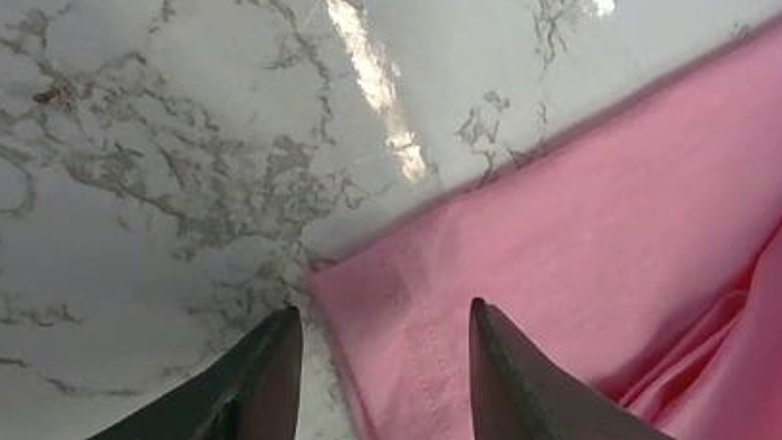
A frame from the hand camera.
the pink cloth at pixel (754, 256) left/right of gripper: right
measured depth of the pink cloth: 8.3 in
